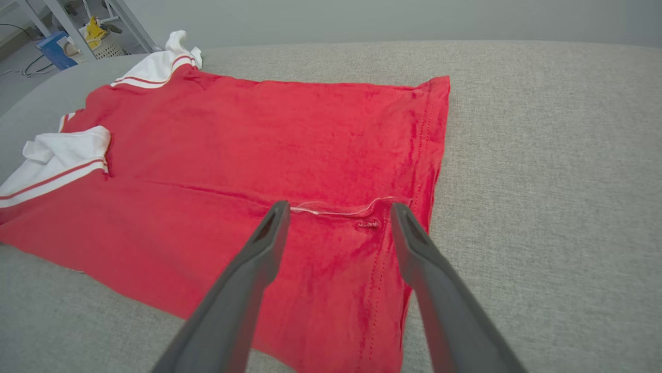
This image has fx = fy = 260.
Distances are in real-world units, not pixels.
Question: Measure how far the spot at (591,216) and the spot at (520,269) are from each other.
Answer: 61 mm

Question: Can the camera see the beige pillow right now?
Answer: no

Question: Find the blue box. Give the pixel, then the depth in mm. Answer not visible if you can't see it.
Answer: (51,43), 1170 mm

